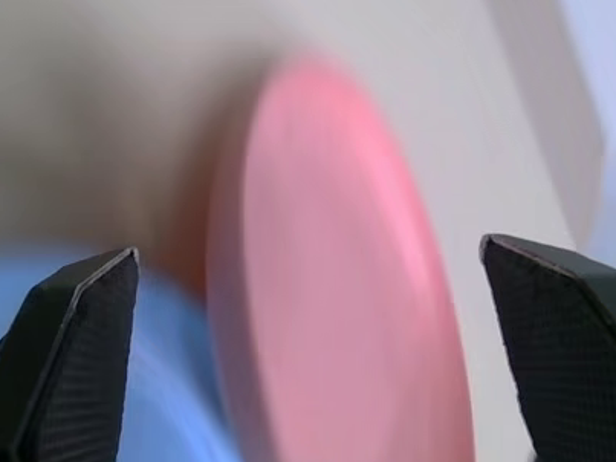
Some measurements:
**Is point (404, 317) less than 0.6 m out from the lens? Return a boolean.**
true

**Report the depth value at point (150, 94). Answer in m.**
about 0.197 m

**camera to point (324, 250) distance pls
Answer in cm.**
about 24.7 cm

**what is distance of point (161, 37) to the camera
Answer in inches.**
about 8.1 in

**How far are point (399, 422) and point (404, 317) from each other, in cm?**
about 4.8 cm

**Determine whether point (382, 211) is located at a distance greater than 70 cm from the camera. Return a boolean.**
false

